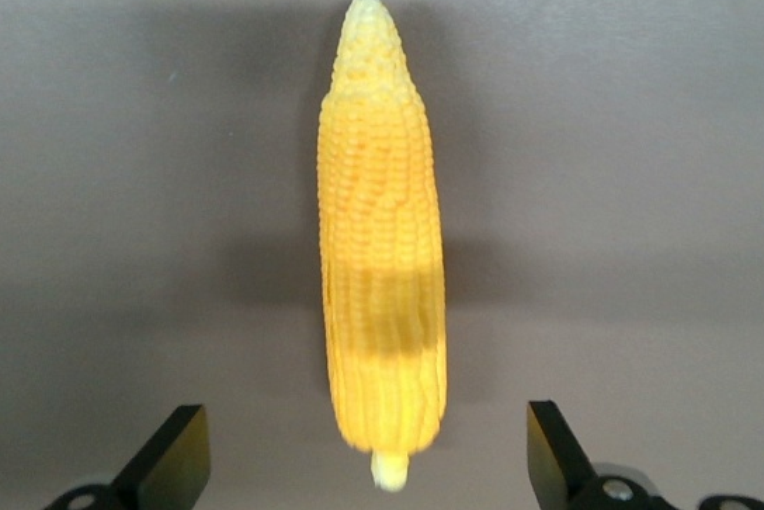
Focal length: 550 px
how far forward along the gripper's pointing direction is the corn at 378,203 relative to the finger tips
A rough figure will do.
Looking down the gripper's axis, the fingertips are behind the corn at 378,203 by 3 centimetres.
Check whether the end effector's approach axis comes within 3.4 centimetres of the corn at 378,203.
no
